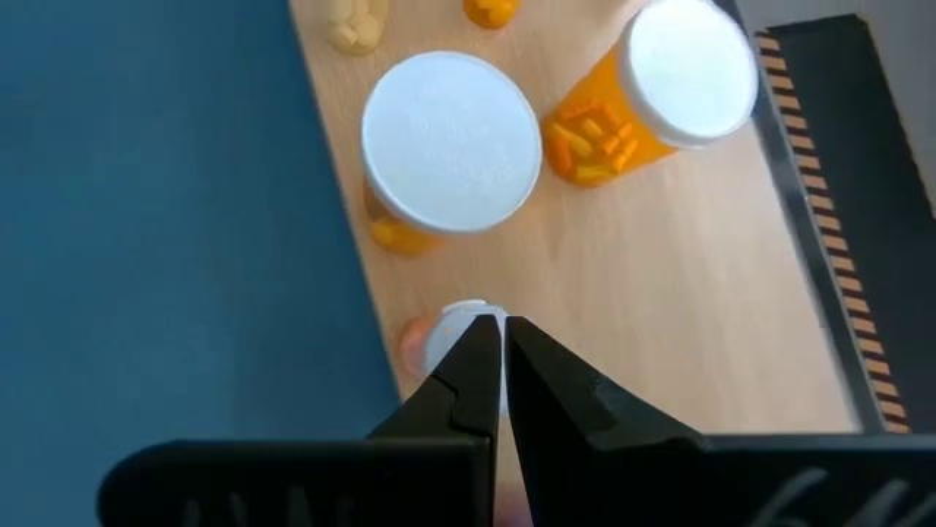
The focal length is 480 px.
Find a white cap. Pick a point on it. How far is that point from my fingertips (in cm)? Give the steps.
Where the fingertips would meet: at (512, 342), depth ≈ 10.9 cm
White cap: at (449, 129), depth ≈ 11.7 cm
Forward = object depth − fingertip depth = 11.7 − 10.9 = 0.8 cm
Right of the fingertips ≈ -1.4 cm
Down from the fingertips ≈ -5.1 cm
Total distance = √(forward² + right² + down²) = √(0.8² + (-1.4)² + (-5.1)²) = 5.3 cm
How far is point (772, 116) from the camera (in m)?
1.43
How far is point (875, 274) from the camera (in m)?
1.44
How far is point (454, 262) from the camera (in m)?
0.18
